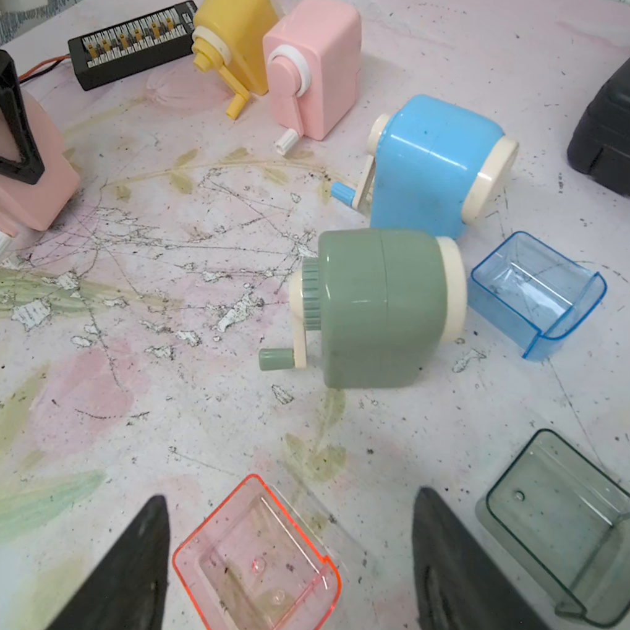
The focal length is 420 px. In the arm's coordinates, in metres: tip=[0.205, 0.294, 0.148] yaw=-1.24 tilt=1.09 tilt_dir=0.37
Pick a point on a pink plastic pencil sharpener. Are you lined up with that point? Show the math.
Pink plastic pencil sharpener: pixel (49, 191)
Spot straight below the gripper: (309, 562)
Gap right in the picture ≈ -0.187 m
Gap up in the picture ≈ 0.214 m
Picture right, in the arm's axes = (cos(yaw), sin(yaw)) = (cos(-1.24), sin(-1.24)) = (0.325, -0.946)
Picture up, in the arm's axes = (-sin(yaw), cos(yaw)) = (0.946, 0.325)
Move = gap right * picture right + gap up * picture up = -0.187 * (0.325, -0.946) + 0.214 * (0.946, 0.325) = (0.142, 0.246) m
New position = tip + move = (0.205, 0.294) + (0.142, 0.246) = (0.347, 0.540) m
Distance to move = sqrt(0.142^2 + 0.246^2) = 0.284 m
Lined up (within 0.02 m)? 0.284 >= 0.02, so no
